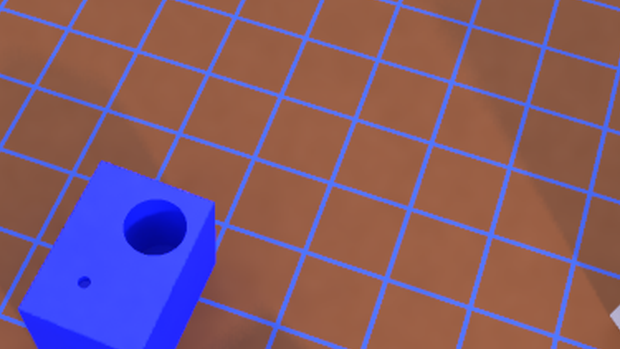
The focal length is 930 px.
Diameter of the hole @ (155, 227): 0.03 m
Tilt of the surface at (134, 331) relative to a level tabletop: 0 deg
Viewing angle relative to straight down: 31 deg
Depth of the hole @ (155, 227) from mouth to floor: 0.05 m
